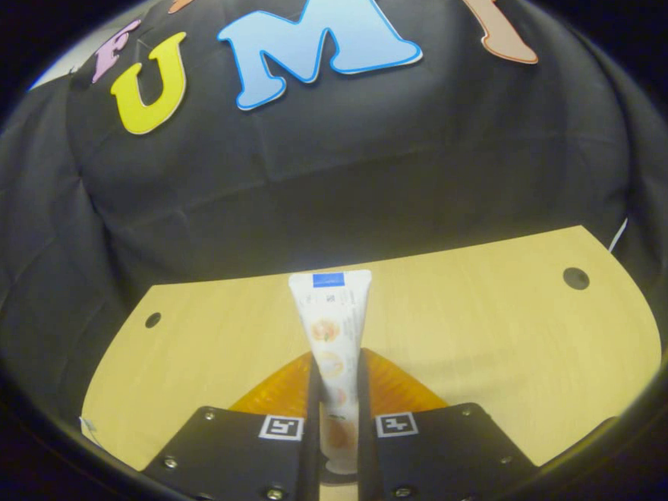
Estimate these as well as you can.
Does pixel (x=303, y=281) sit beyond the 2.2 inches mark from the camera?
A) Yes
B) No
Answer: A)
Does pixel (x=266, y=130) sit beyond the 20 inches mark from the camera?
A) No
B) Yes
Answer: A)
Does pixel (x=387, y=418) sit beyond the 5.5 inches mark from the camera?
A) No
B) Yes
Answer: A)
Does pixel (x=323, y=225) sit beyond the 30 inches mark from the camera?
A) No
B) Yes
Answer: A)
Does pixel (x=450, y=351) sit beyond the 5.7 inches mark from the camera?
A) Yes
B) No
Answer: A)
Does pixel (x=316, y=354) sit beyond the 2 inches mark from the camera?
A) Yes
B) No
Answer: A)
